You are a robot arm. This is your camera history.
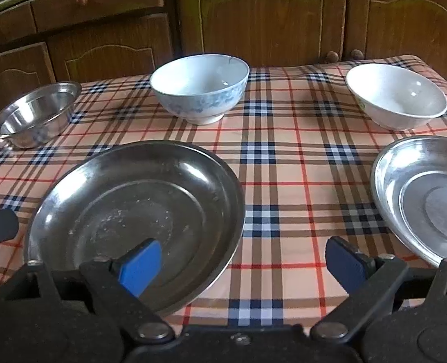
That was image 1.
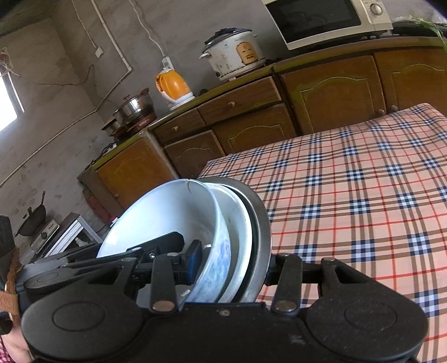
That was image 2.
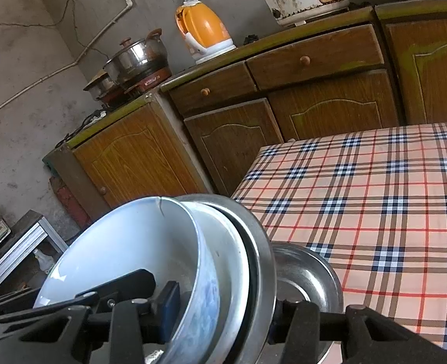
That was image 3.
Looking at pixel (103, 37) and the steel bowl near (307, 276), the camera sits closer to the steel bowl near (307, 276).
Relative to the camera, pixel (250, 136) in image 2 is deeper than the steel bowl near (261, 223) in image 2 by 76.3cm.
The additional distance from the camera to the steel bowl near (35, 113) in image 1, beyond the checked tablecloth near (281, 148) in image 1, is 9.5cm.
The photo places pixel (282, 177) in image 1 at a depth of 32.0cm.
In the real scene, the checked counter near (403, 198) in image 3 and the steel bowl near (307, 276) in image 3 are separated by 19.0cm, point to point.
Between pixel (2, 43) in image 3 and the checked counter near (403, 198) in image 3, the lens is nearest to the checked counter near (403, 198) in image 3.
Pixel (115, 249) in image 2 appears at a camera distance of 15.2cm.
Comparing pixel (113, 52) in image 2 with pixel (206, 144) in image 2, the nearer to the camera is pixel (206, 144) in image 2.
